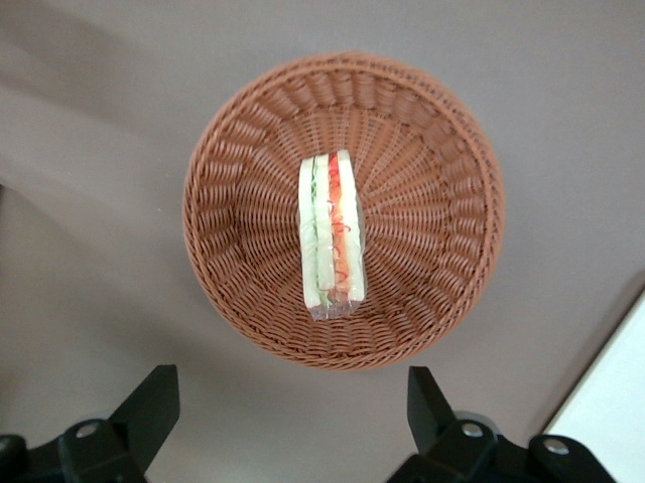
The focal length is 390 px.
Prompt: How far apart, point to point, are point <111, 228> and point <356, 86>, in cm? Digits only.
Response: 30.3

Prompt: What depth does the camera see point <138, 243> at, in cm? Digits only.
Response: 43.2

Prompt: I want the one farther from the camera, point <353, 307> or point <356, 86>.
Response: point <356, 86>

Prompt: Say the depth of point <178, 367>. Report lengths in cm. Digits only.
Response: 46.4

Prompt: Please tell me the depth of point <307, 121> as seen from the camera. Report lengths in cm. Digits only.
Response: 38.1

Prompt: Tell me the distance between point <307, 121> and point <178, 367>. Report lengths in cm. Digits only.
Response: 32.1

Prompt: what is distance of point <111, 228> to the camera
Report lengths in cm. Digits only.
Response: 43.0

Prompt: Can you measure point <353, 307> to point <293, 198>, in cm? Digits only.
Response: 14.3

